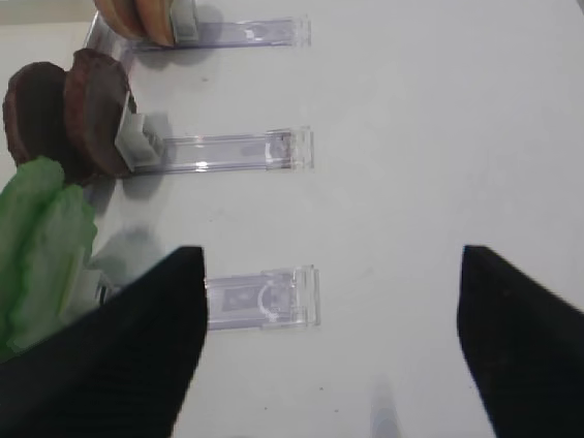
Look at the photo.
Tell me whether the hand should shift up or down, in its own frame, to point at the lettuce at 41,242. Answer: Down.
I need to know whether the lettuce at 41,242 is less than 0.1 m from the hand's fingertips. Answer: No.
